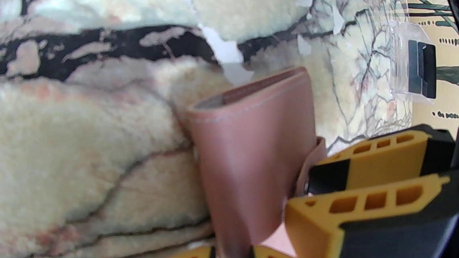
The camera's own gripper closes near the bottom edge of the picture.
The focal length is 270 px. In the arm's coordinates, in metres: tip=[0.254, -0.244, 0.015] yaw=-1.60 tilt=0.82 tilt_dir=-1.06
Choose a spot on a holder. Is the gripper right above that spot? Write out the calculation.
Holder: pixel (248, 150)
Going straight down, the gripper lands at: (219, 246)
Gap right in the image ~ 0.005 m
Gap up in the image ~ 0.037 m
Image right, in the arm's axes = (cos(yaw), sin(yaw)) = (cos(-1.60), sin(-1.60)) = (-0.029, -1.000)
Image up, in the arm's axes = (-sin(yaw), cos(yaw)) = (1.000, -0.029)
Move = gap right * image right + gap up * image up = 0.005 * (-0.029, -1.000) + 0.037 * (1.000, -0.029) = (0.037, -0.006) m
Target = tip + move = (0.254, -0.244) + (0.037, -0.006) = (0.291, -0.250) m
Length of the move = sqrt(0.037**2 + (-0.006)**2) = 0.037 m
Lined up (within 0.02 m)? 0.037 >= 0.02, so no
